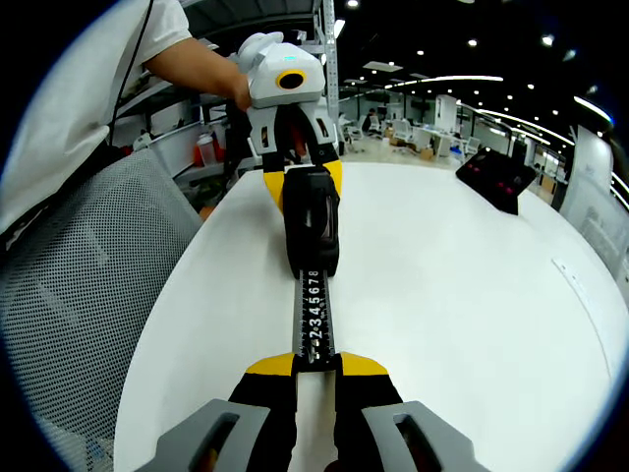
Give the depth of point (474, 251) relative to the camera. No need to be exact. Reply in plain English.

The camera is separated from point (474, 251) by 20 centimeters.

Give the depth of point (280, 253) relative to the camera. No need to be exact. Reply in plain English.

The camera is separated from point (280, 253) by 22 centimeters.

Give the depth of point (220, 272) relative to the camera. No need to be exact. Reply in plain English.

The camera is separated from point (220, 272) by 20 centimeters.

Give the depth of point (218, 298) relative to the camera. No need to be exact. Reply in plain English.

The camera is separated from point (218, 298) by 17 centimeters.

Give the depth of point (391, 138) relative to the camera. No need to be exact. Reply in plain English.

The camera is separated from point (391, 138) by 397 centimeters.

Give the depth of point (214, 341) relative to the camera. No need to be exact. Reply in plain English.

The camera is separated from point (214, 341) by 13 centimeters.

